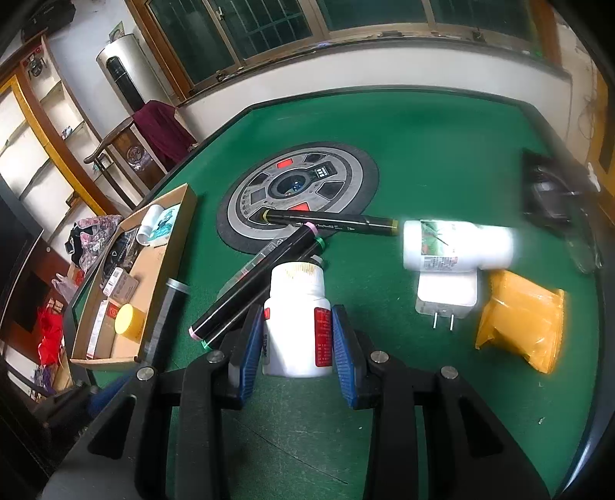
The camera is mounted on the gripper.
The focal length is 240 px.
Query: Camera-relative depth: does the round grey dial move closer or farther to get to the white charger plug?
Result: Closer.
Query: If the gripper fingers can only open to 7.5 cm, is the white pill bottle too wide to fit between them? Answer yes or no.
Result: No.
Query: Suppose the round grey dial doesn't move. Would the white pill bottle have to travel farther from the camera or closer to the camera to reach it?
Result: Farther.
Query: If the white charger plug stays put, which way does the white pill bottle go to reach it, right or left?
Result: Right.
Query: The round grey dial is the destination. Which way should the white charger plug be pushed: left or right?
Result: Left.
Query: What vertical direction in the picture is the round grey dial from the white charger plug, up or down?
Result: Up.
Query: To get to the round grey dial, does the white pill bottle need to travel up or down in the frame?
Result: Up.
